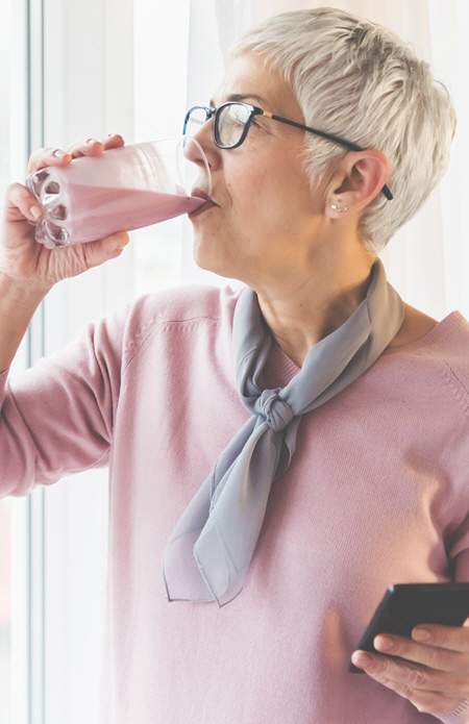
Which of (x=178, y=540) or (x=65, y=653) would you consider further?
(x=65, y=653)

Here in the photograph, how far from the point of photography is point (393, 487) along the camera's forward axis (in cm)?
133

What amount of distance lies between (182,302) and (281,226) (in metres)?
0.22

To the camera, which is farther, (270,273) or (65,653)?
(65,653)

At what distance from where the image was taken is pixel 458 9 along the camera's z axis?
1.97 meters

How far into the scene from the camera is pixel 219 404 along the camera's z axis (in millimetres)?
1429

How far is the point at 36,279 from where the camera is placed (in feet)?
4.60

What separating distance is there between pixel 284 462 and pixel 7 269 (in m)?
0.43

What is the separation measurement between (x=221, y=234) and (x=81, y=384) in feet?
0.99

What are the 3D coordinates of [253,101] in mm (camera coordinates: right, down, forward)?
(24, -319, 1337)

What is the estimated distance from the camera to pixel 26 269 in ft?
4.56

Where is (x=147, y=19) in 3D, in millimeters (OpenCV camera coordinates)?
(-148, -585, 1859)

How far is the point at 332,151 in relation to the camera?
1.35 meters

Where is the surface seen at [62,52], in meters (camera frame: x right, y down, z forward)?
(-0.29, -0.51, 1.81)

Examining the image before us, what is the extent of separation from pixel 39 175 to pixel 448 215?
97cm

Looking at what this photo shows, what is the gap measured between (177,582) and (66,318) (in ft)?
2.07

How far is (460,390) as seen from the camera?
136 cm

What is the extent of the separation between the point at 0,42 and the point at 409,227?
0.77 metres

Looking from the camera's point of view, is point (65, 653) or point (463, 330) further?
point (65, 653)

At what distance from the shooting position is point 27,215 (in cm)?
130

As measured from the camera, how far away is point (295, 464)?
137cm
